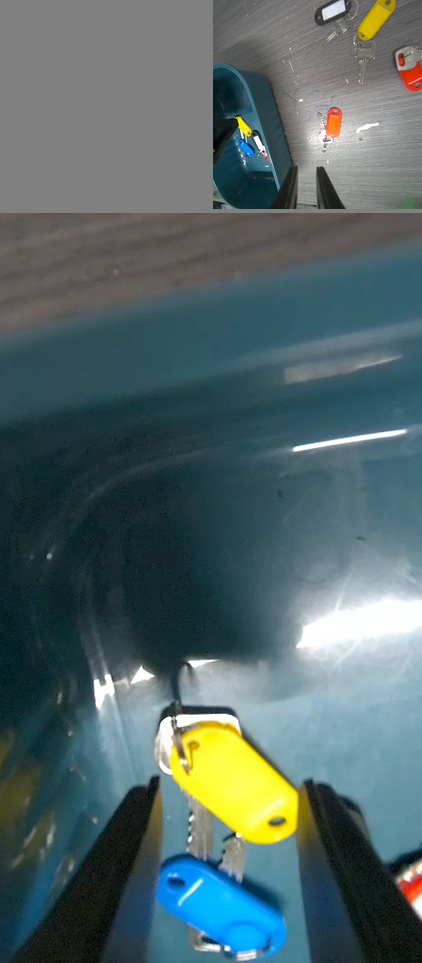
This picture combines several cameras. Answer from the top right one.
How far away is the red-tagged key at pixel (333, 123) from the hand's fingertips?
It measures 4.1 inches.
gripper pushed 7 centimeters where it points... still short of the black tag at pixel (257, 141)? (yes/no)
Yes.
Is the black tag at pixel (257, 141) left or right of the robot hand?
For the black tag at pixel (257, 141), it's left.
